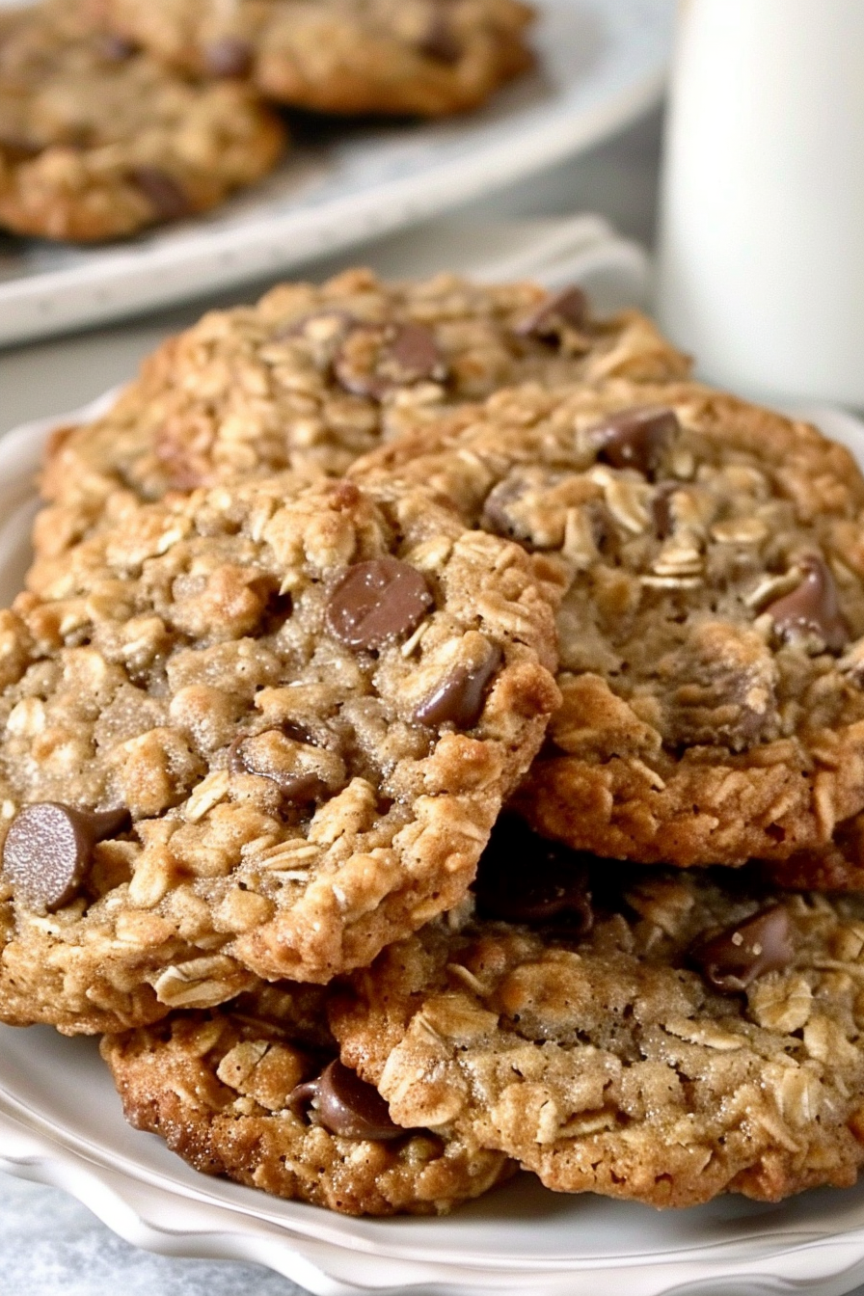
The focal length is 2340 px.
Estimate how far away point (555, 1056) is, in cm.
23.2
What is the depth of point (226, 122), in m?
0.408
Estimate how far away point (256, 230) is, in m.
0.392
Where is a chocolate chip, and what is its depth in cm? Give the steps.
Location: (532, 881)
Edges: (486, 847), (592, 924)
Size in the image = √((592 − 486)² + (924 − 847)²) = 131 px
Real size ≈ 1.4 cm
Distance = focal length × real size ÷ size in the image = 2340 × 1.4 ÷ 131 = 25.0 cm
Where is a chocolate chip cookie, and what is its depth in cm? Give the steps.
Location: (327, 384)
Edges: (47, 462), (642, 316)
Size in the image = √((642 − 47)² + (462 − 316)²) = 613 px
Real size ≈ 8.0 cm
Distance = focal length × real size ÷ size in the image = 2340 × 8.0 ÷ 613 = 30.5 cm
